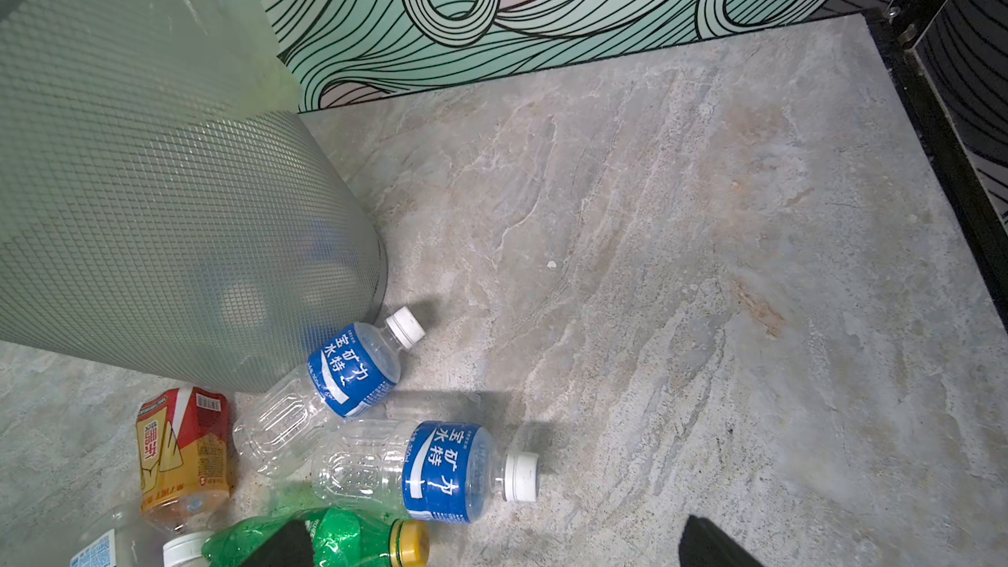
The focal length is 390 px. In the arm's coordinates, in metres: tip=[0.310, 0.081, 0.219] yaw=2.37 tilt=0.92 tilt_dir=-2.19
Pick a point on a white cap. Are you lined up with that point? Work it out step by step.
White cap: at (522, 476)
Where the gripper would land if it went straight down: (548, 521)
Gap right in the image ≈ -0.012 m
Gap up in the image ≈ 0.027 m
Image right, in the arm's axes = (cos(yaw), sin(yaw)) = (cos(2.37), sin(2.37)) = (-0.717, 0.697)
Image up, in the arm's axes = (-sin(yaw), cos(yaw)) = (-0.697, -0.717)
Move = gap right × image right + gap up × image up = -0.012 × (-0.717, 0.697) + 0.027 × (-0.697, -0.717) = (-0.010, -0.028) m
Goal = tip + move = (0.310, 0.081) + (-0.010, -0.028) = (0.300, 0.053) m
Distance to move = √((-0.010)² + (-0.028)²) = 0.030 m
Lined up (within 0.02 m)? 0.030 ≥ 0.02, so no
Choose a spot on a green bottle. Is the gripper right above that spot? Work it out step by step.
Green bottle: at (366, 546)
Where the gripper would land if it went straight down: (548, 521)
Gap right in the image ≈ -0.122 m
Gap up in the image ≈ -0.012 m
Image right, in the arm's axes = (cos(yaw), sin(yaw)) = (cos(2.37), sin(2.37)) = (-0.717, 0.697)
Image up, in the arm's axes = (-sin(yaw), cos(yaw)) = (-0.697, -0.717)
Move = gap right × image right + gap up × image up = -0.122 × (-0.717, 0.697) + (-0.012) × (-0.697, -0.717) = (0.096, -0.076) m
Goal = tip + move = (0.310, 0.081) + (0.096, -0.076) = (0.406, 0.005) m
Distance to move = √(0.096² + (-0.076)²) = 0.122 m
Lined up (within 0.02 m)? 0.122 ≥ 0.02, so no
